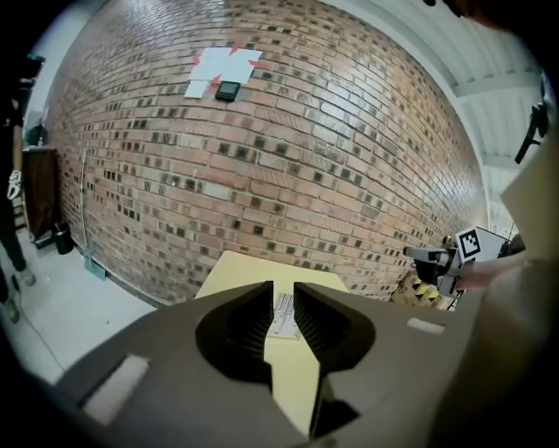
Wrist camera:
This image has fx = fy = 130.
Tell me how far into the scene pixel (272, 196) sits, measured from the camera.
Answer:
54.6 cm
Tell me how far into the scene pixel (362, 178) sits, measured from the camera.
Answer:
55.4 cm
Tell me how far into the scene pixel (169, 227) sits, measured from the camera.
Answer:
53.7 cm
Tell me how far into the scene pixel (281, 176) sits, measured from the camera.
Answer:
52.3 cm
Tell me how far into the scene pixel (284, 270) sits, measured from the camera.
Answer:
59.3 cm
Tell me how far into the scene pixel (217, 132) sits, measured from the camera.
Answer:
44.3 cm
